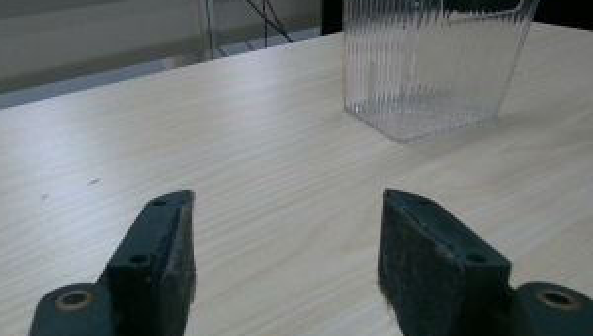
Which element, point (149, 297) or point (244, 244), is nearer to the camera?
point (149, 297)

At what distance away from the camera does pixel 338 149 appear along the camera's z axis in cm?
32.1

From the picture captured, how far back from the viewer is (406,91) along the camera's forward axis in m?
0.30

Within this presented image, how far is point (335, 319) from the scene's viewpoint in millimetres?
187

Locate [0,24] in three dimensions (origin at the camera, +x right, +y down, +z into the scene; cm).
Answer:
(-85.9, -41.9, 118.3)

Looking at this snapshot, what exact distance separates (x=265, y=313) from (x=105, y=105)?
0.30 metres

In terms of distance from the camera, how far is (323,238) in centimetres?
23.4

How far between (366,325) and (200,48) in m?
1.56

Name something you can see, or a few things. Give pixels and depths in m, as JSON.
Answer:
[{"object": "container", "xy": [435, 44], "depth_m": 0.290}]

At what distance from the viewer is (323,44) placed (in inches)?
22.26

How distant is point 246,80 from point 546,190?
0.29 metres

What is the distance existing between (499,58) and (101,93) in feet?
1.17

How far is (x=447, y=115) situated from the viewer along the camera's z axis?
33.1 cm

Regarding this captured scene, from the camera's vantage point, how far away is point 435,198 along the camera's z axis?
0.27 m

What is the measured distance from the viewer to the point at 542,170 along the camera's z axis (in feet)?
0.97

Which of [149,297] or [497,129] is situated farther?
[497,129]

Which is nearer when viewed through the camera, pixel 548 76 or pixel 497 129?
pixel 497 129

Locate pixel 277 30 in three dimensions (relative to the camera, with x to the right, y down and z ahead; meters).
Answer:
(-0.077, -0.525, 1.677)
